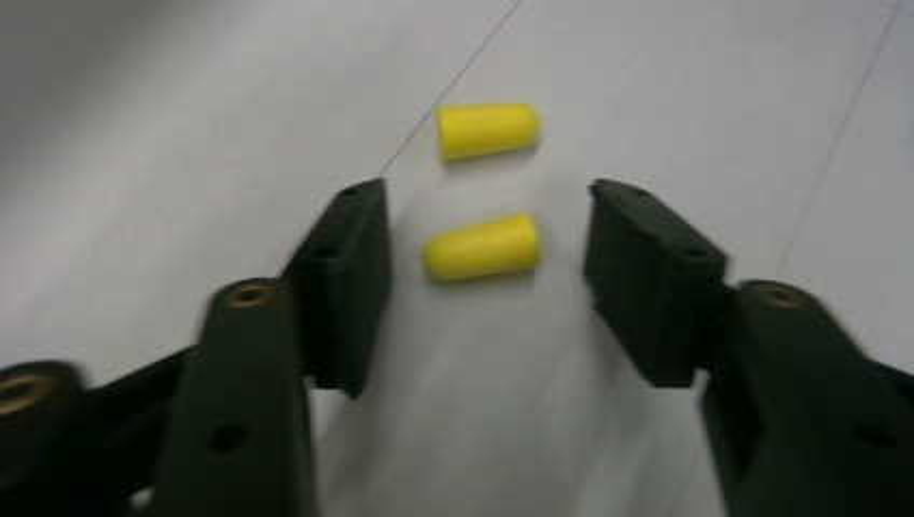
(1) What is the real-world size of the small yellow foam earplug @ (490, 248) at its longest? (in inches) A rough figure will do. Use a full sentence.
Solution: Taking its longest dimension, the small yellow foam earplug @ (490, 248) measures about 1 in.
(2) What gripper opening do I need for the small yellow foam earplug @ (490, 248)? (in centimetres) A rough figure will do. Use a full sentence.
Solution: Measured across, the small yellow foam earplug @ (490, 248) comes to 1 cm.
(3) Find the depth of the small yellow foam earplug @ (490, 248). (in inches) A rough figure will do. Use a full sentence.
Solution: Relative to the camera, the small yellow foam earplug @ (490, 248) sits at a depth of 4 in.
